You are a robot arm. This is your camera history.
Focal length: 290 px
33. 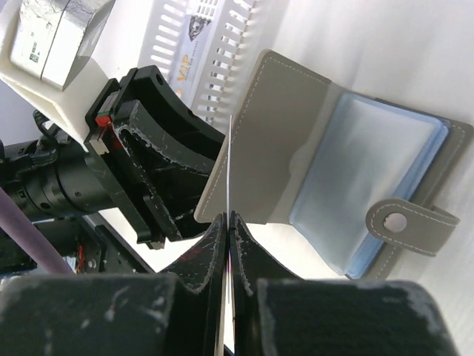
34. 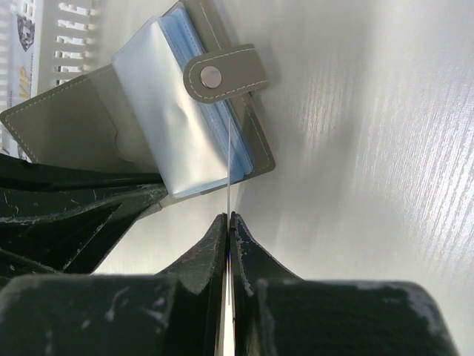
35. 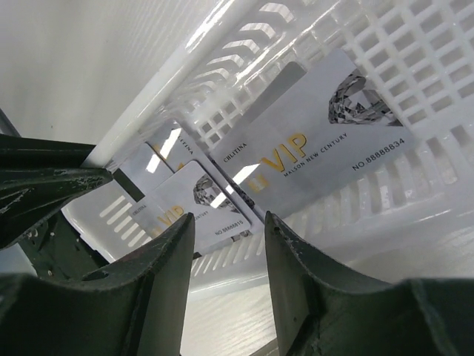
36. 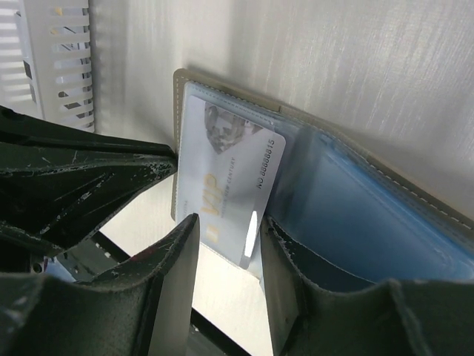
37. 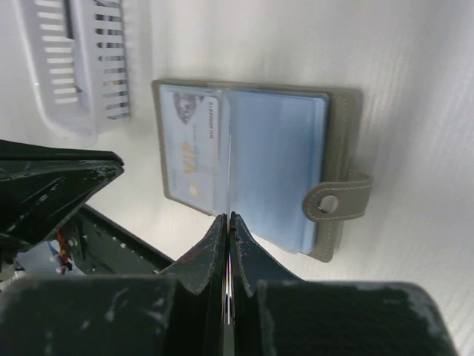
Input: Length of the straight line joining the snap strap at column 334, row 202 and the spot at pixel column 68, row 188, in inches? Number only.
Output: 6.7
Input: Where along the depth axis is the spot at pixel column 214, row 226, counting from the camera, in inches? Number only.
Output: 4.8
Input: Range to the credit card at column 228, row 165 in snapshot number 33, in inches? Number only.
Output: 6.4
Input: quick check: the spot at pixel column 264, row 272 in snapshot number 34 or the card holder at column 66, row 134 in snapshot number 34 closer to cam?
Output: spot at pixel column 264, row 272 in snapshot number 34
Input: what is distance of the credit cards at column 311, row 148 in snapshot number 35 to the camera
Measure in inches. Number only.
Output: 6.0
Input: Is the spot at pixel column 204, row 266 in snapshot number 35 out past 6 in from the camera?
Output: yep
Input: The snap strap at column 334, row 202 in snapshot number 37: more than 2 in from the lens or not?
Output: yep
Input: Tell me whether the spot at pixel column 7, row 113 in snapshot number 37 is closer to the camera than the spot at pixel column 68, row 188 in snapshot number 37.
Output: nope
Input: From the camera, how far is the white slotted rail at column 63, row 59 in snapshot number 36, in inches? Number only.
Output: 6.6
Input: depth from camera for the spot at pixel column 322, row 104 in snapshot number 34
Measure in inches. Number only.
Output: 5.8
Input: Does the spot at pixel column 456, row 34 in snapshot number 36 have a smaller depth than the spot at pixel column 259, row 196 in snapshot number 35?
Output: yep
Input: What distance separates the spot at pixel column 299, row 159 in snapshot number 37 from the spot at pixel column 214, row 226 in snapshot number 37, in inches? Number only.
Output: 2.8
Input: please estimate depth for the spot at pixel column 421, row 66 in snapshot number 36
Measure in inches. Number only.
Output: 3.5
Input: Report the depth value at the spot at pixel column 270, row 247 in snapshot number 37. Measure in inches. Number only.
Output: 8.5
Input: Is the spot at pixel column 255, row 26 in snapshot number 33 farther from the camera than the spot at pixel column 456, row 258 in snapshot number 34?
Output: yep
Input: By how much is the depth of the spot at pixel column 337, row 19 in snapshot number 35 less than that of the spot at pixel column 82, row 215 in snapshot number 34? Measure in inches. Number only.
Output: 1.1
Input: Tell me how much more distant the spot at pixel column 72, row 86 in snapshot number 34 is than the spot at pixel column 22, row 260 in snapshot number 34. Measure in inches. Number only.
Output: 2.1
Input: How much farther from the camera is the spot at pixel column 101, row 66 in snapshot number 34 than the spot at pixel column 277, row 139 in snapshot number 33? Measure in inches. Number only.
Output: 1.4
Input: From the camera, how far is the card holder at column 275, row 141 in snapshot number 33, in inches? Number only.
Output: 6.8
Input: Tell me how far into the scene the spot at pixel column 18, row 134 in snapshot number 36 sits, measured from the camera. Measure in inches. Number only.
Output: 5.2
